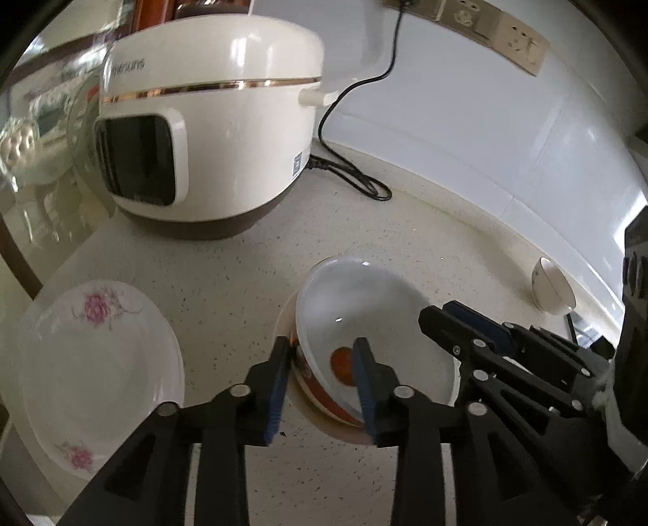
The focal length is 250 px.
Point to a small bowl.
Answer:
(551, 287)

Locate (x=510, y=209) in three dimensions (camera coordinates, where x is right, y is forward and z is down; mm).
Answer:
(363, 363, -128)

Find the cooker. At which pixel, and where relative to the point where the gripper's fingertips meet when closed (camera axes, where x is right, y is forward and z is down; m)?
(211,134), offset (-0.086, 0.029, -0.146)

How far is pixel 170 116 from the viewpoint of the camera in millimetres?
124

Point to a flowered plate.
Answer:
(97, 372)

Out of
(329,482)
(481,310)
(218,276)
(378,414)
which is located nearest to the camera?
(378,414)

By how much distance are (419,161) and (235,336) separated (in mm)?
399

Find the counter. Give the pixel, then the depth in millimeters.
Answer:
(227, 283), 217 millimeters

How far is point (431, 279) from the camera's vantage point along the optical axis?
278 mm

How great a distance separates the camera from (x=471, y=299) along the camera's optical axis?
0.890ft

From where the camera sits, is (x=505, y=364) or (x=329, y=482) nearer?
(x=505, y=364)

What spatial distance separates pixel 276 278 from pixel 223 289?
0.05 metres

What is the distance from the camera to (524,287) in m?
0.33

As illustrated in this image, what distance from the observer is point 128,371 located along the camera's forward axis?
0.14 m

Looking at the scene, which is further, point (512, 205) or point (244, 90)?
point (512, 205)

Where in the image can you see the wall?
(486, 121)

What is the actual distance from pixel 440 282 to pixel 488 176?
25.1 centimetres

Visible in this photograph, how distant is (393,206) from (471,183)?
17.1cm

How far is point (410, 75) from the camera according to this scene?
281 millimetres

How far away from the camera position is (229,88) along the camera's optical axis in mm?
137

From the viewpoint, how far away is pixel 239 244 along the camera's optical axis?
0.25 meters

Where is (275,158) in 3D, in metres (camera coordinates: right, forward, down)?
(-0.043, 0.213, -0.111)
